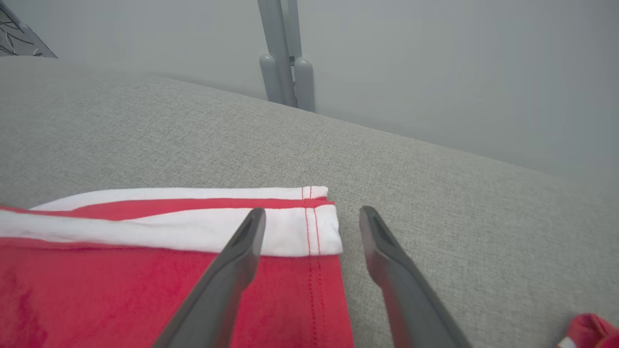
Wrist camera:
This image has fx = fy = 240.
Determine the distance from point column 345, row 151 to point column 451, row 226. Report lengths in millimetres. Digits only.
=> 105
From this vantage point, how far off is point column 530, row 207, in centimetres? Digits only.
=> 16.5
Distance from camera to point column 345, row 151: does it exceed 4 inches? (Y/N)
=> Y
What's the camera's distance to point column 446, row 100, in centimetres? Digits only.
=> 41.0
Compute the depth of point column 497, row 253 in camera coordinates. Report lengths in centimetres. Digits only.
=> 14.8
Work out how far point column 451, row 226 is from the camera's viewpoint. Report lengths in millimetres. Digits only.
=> 163
